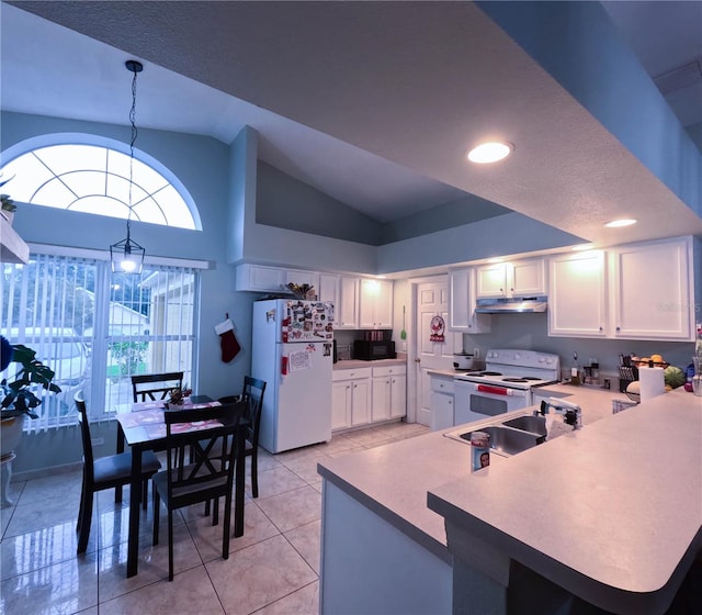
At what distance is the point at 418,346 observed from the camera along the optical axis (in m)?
4.99

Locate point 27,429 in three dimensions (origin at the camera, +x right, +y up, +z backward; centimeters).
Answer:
(-288, -109, -311)

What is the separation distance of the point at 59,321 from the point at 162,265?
1034 millimetres

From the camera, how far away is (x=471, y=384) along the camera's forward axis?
3.68m

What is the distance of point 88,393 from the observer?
3.41m

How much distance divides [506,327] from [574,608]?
136 inches

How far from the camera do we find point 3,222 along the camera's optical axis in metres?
1.58

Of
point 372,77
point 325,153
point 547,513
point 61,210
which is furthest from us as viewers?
point 325,153

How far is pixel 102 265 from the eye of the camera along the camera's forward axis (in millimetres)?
3477

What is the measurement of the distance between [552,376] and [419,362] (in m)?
1.79

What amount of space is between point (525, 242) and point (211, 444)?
3196mm

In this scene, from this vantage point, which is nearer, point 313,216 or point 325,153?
point 325,153

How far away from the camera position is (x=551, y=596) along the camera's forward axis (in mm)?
830

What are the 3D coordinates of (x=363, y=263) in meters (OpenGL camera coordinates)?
(0.18, 0.62, -4.85)

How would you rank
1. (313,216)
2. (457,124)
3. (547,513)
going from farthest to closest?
(313,216) → (457,124) → (547,513)

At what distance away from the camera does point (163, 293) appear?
382 centimetres

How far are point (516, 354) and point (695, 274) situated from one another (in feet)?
5.33

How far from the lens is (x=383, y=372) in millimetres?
4852

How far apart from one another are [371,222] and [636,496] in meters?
5.10

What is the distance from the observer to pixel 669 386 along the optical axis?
2.35m

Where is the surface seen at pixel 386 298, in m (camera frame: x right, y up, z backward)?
(0.54, 0.14, -5.30)

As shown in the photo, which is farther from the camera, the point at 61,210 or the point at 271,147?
the point at 271,147

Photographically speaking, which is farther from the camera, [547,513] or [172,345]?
[172,345]
